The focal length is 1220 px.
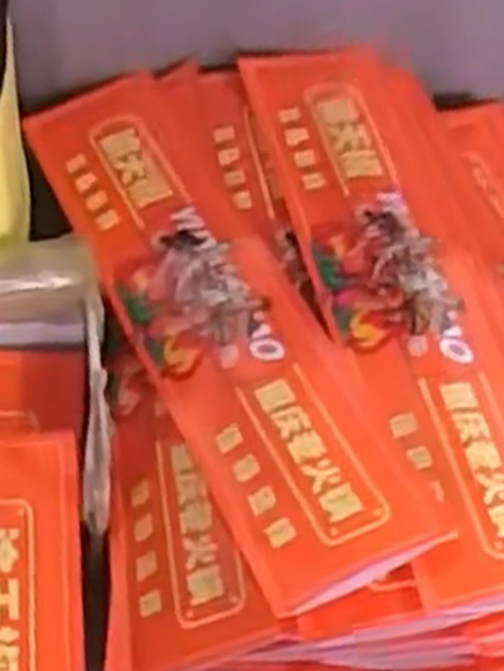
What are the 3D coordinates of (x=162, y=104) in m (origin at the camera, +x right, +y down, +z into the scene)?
(-0.046, -0.120, 0.640)

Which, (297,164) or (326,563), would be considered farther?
(297,164)

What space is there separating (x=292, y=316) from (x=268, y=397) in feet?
0.172

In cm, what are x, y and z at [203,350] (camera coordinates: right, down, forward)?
(-2.1, 0.7, 52.4)

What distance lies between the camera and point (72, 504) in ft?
1.652

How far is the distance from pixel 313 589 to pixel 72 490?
0.122 meters

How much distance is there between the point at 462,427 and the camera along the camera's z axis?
0.477 m

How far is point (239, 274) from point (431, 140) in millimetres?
158

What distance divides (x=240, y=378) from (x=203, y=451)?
3.5 centimetres

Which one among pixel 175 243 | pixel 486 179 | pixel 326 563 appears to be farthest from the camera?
pixel 486 179

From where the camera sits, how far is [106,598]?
492 mm

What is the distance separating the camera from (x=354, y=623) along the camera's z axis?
1.424 ft

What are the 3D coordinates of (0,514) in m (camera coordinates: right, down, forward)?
(-0.100, 0.072, 0.486)

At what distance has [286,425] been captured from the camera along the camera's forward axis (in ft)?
1.580

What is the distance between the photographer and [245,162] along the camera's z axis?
61.2cm

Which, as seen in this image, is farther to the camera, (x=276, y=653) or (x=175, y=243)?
(x=175, y=243)

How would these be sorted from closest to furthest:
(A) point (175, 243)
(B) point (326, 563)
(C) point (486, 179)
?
(B) point (326, 563)
(A) point (175, 243)
(C) point (486, 179)

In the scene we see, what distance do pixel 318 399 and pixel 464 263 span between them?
0.376 ft

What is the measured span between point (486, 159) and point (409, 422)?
21.8cm

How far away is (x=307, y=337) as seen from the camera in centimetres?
52.2

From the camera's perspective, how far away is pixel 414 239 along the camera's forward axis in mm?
546

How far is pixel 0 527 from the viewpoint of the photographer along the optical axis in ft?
1.579
